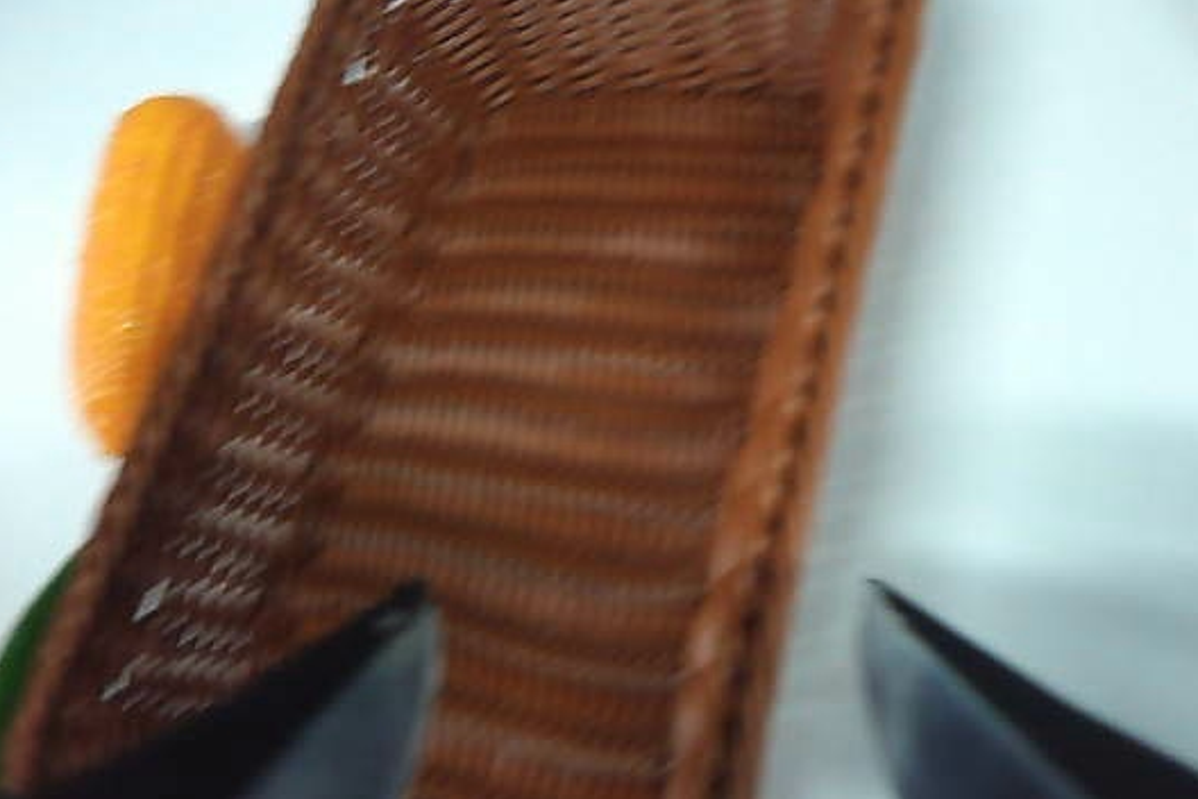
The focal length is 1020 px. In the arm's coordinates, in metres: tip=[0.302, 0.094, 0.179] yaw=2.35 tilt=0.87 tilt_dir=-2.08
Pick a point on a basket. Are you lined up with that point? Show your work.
Basket: pixel (511, 346)
Where the gripper would land if lowered vertically: (838, 796)
Offset right in the image ≈ -0.093 m
Offset up in the image ≈ 0.136 m
Image right, in the arm's axes = (cos(yaw), sin(yaw)) = (cos(2.35), sin(2.35)) = (-0.703, 0.711)
Image up, in the arm's axes = (-sin(yaw), cos(yaw)) = (-0.711, -0.703)
Move = offset right * image right + offset up * image up = -0.093 * (-0.703, 0.711) + 0.136 * (-0.711, -0.703) = (-0.031, -0.162) m
Target = tip + move = (0.302, 0.094) + (-0.031, -0.162) = (0.271, -0.068) m
Length of the move = sqrt((-0.031)^2 + (-0.162)^2) = 0.165 m
Lined up (within 0.02 m)? 0.165 >= 0.02, so no
